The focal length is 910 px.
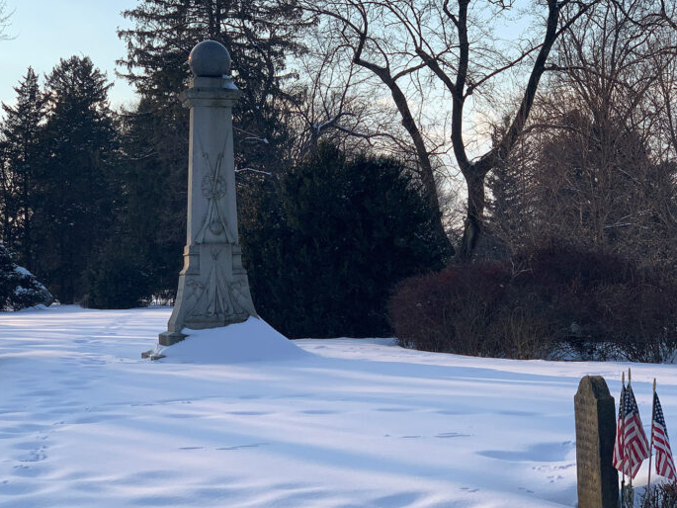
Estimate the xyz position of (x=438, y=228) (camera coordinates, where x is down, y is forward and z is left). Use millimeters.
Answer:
(-595, 21464, -2354)

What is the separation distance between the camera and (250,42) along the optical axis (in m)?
36.2

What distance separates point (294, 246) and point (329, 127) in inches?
394

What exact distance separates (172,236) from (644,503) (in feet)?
113

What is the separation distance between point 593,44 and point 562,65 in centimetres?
266

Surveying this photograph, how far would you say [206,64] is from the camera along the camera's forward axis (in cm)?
1423

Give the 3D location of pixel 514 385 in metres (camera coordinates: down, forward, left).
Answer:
(1.43, 9.84, -1.90)

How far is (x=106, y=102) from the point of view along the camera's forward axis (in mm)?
57777

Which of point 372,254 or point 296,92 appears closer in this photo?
point 372,254

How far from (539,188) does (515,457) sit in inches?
491

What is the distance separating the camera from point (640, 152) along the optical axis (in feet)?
57.2

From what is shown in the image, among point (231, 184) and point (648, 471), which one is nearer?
point (648, 471)

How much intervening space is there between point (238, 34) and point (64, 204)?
18085 millimetres

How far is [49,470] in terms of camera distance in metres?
6.12

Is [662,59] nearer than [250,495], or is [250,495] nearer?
[250,495]

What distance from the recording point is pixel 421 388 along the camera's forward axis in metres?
9.80

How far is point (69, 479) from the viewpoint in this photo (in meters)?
5.84

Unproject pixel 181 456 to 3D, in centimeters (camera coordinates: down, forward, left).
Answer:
(141, 646, 110)

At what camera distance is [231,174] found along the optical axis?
1403 centimetres

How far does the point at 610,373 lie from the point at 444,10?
52.8ft

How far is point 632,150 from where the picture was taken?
17778 mm

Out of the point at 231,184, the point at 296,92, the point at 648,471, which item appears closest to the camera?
the point at 648,471

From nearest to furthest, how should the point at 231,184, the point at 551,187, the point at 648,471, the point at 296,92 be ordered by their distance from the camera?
the point at 648,471 → the point at 231,184 → the point at 551,187 → the point at 296,92
